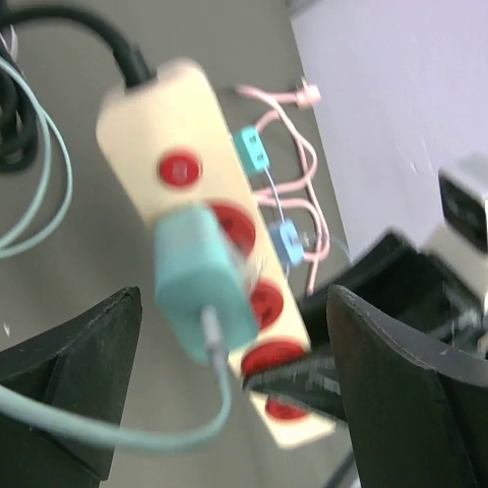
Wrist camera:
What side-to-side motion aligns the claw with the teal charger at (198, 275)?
About 11 mm to the left, I think.
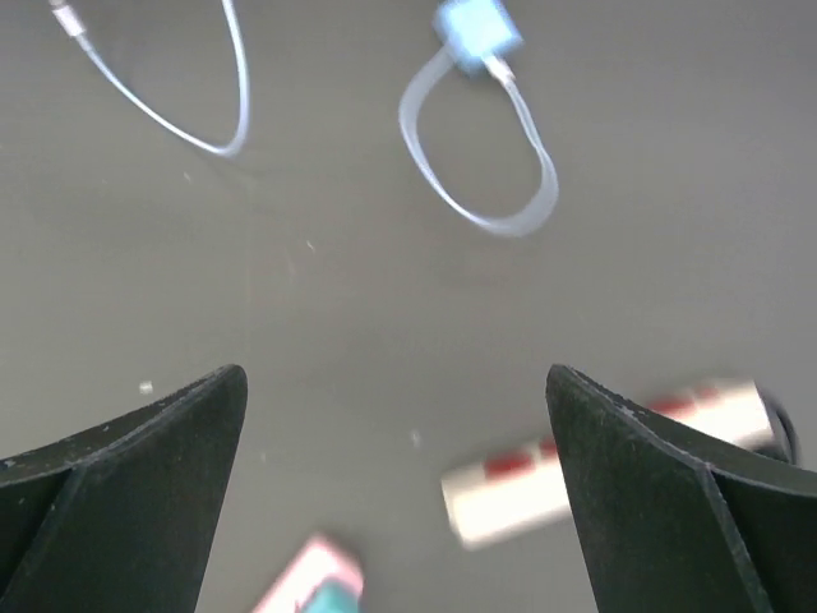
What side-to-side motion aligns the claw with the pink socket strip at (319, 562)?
About 54 mm to the left, I think.
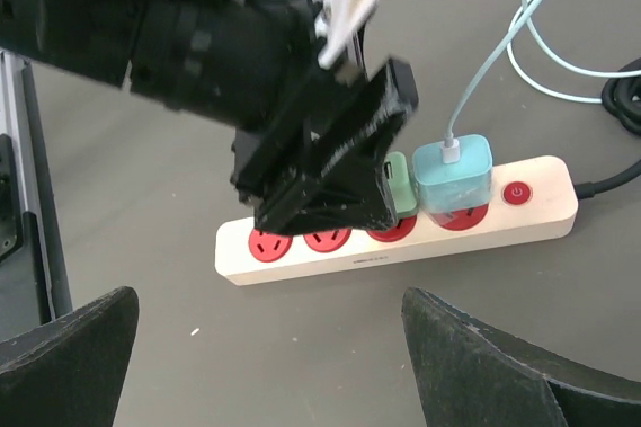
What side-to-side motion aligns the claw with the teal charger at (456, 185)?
About 106 mm to the right, I think.
